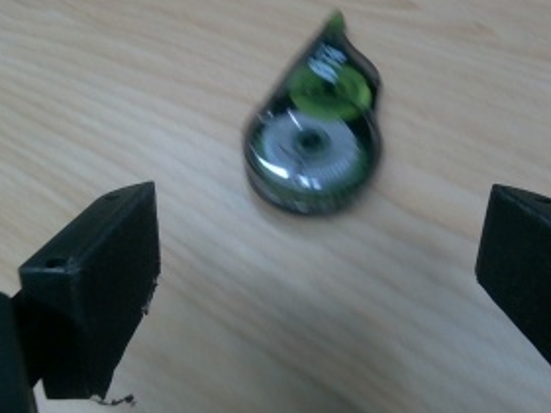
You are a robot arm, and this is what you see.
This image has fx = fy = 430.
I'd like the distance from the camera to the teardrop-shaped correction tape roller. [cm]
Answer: 15 cm
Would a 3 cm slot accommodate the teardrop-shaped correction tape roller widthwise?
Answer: no
